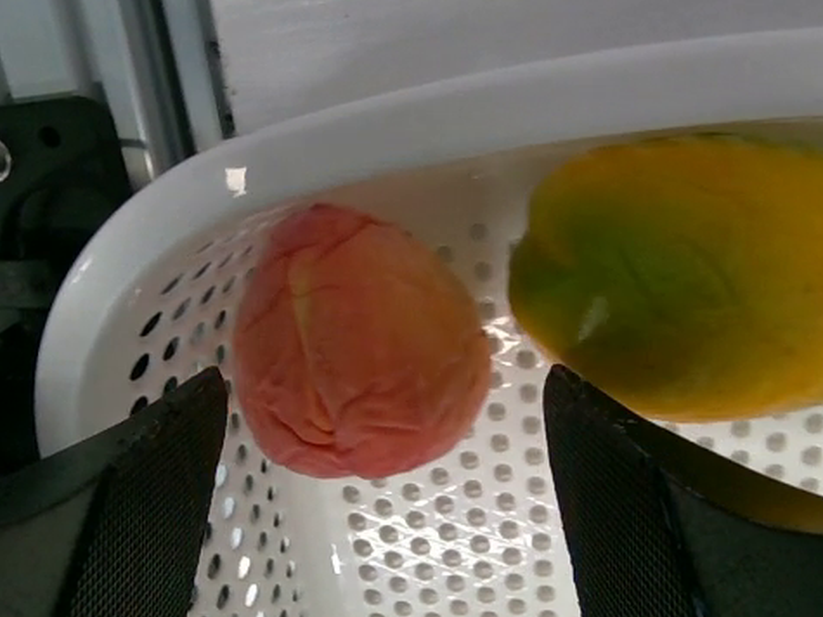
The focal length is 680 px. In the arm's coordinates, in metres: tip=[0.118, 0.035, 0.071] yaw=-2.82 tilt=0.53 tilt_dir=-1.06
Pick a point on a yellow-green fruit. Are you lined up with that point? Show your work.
Yellow-green fruit: at (714, 278)
Spot straight below the gripper: (381, 361)
Offset right in the image ≈ 0.070 m
Offset up in the image ≈ 0.023 m
Image right, in the arm's axes = (cos(yaw), sin(yaw)) = (cos(-2.82), sin(-2.82)) = (-0.949, -0.316)
Image up, in the arm's axes = (-sin(yaw), cos(yaw)) = (0.316, -0.949)
Move = offset right × image right + offset up × image up = 0.070 × (-0.949, -0.316) + 0.023 × (0.316, -0.949) = (-0.059, -0.044) m
Target = tip + move = (0.118, 0.035) + (-0.059, -0.044) = (0.059, -0.009) m
Distance to move = √((-0.059)² + (-0.044)²) = 0.074 m
Lined up (within 0.02 m)? 0.074 ≥ 0.02, so no
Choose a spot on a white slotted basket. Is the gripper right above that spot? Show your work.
White slotted basket: at (413, 591)
Spot straight below the gripper: (381, 361)
Offset right in the image ≈ 0.003 m
Offset up in the image ≈ -0.130 m
Image right, in the arm's axes = (cos(yaw), sin(yaw)) = (cos(-2.82), sin(-2.82)) = (-0.949, -0.316)
Image up, in the arm's axes = (-sin(yaw), cos(yaw)) = (0.316, -0.949)
Move = offset right × image right + offset up × image up = 0.003 × (-0.949, -0.316) + (-0.130) × (0.316, -0.949) = (-0.044, 0.122) m
Target = tip + move = (0.118, 0.035) + (-0.044, 0.122) = (0.074, 0.157) m
Distance to move = √((-0.044)² + 0.122²) = 0.130 m
Lined up (within 0.02 m)? 0.130 ≥ 0.02, so no
